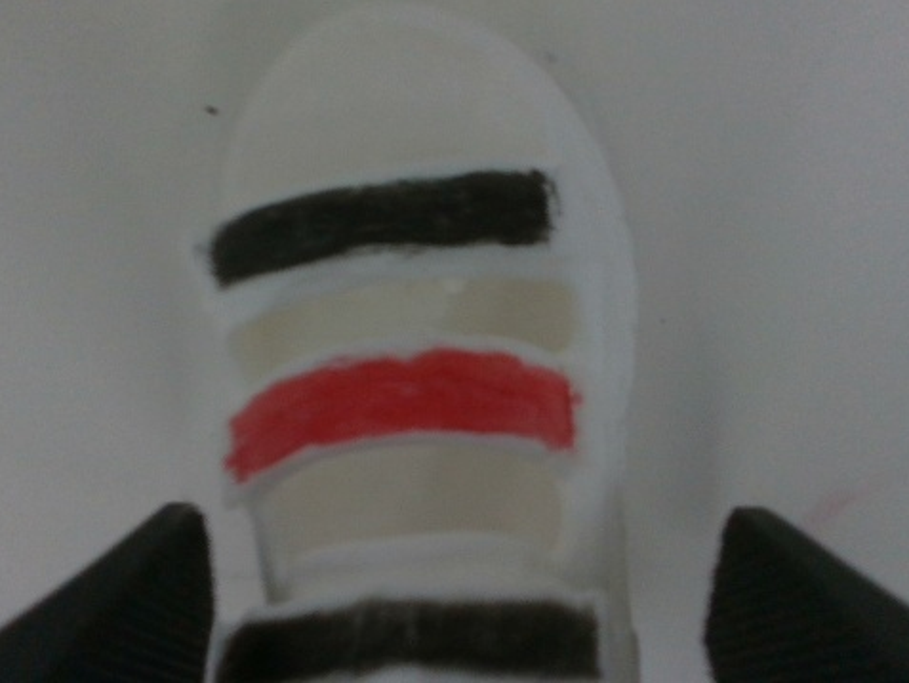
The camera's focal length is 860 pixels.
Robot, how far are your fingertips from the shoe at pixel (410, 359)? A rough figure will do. The shoe at pixel (410, 359) is 0.04 m away.
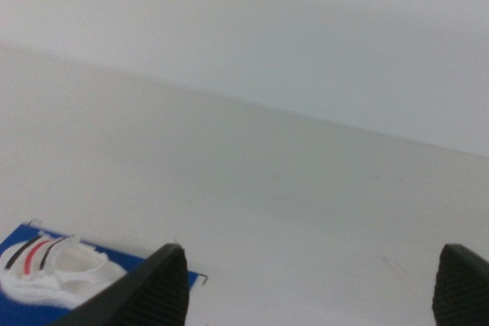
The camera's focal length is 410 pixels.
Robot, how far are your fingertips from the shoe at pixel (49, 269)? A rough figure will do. The shoe at pixel (49, 269) is 0.32 m away.
